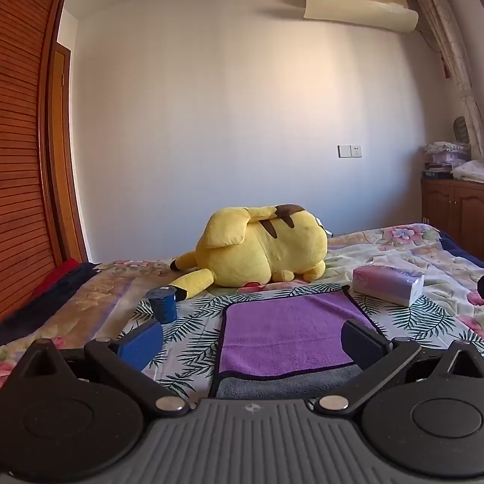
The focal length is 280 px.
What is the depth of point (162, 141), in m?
1.621
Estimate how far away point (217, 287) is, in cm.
76.2
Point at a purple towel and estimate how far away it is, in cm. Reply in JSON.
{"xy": [287, 335], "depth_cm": 47.8}
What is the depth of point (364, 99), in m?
1.588
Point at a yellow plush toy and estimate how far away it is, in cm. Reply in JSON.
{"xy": [244, 246], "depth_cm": 75.4}
